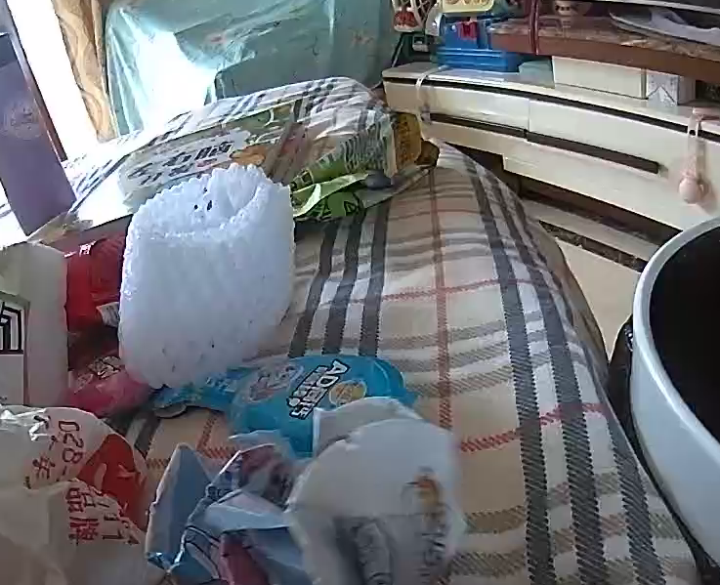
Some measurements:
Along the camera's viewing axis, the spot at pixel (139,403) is 0.211 m out.
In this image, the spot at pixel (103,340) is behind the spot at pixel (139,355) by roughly 0.051 m.
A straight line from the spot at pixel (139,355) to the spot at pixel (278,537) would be 0.102 m long.
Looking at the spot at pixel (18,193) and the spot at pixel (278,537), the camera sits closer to the spot at pixel (278,537).
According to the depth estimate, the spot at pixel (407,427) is 0.114 m from the camera.
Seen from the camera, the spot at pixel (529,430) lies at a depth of 0.160 m.
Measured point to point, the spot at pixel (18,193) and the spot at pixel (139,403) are 0.397 m apart.
